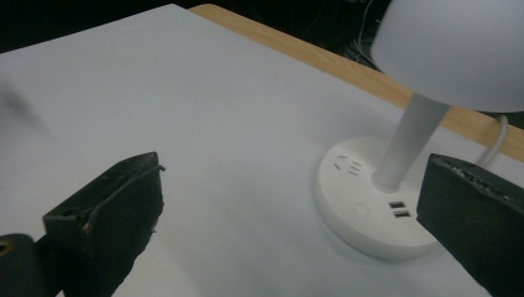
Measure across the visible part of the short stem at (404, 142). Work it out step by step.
Actual size ≈ 2.1 cm
Edge pixels: (393, 137), (420, 151)
Size in the image = sqrt((420 - 393)^2 + (151 - 137)^2) = 30 px
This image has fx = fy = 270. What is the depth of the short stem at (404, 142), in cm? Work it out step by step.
Distance = focal length * actual size / size in the image = 270 * 2.1 / 30 = 18.9 cm
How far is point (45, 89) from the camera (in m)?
0.363
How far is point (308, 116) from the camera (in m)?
0.337
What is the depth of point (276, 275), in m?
0.208
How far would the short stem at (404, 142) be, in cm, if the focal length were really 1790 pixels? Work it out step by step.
Distance = focal length * actual size / size in the image = 1790 * 2.1 / 30 = 125.3 cm
